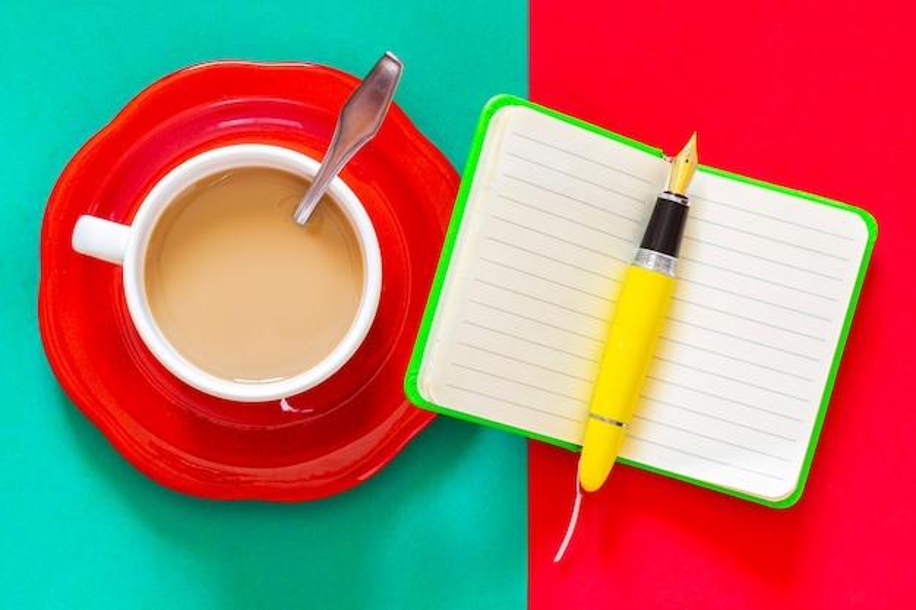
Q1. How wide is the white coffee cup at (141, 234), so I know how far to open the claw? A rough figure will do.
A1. 8 centimetres

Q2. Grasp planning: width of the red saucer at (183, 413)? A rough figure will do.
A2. 15 centimetres

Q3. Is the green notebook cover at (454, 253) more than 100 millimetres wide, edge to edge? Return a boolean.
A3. True

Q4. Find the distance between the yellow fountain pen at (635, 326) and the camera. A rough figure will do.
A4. 47 centimetres

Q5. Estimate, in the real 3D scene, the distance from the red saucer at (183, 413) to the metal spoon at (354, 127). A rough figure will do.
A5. 12 centimetres

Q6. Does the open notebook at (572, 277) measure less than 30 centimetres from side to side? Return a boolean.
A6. True

